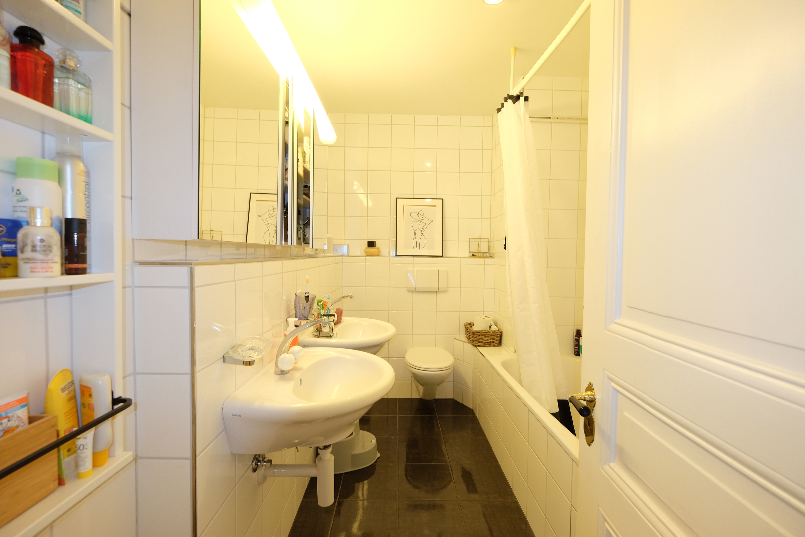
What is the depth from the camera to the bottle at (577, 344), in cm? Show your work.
Edges: (578, 329), (576, 356)
True size parallel to the image plane ≈ 18.2 cm
Apparent size = √((578 − 576)² + (356 − 329)²) = 27 px
Focal length ≈ 340 px
Distance from the camera = focal length × true size / apparent size = 340 × 18.2 / 27 = 229.2 cm
